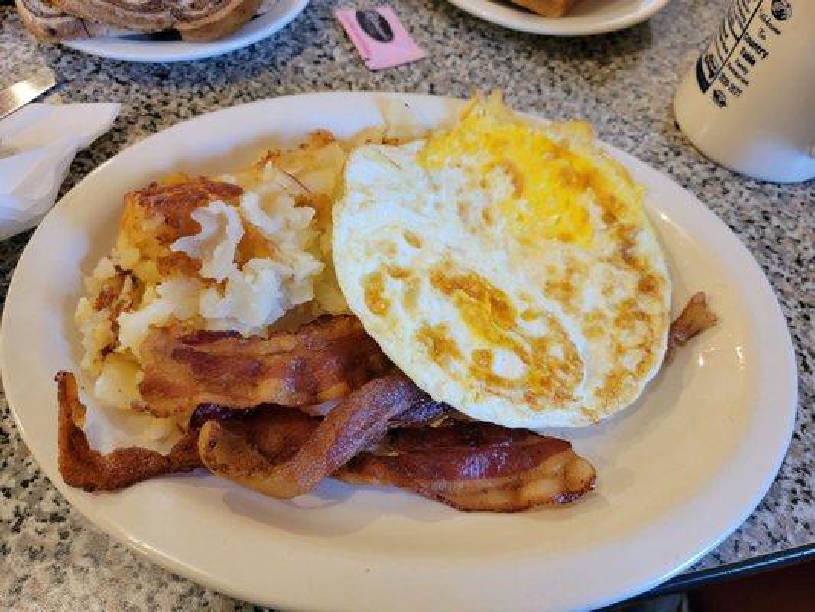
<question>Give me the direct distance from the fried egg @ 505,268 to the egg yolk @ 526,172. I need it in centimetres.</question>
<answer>about 4.7 centimetres</answer>
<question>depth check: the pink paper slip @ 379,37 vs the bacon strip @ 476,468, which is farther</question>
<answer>the pink paper slip</answer>
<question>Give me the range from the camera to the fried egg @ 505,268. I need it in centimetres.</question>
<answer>about 39.9 centimetres</answer>
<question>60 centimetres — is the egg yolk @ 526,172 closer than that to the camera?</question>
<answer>yes</answer>
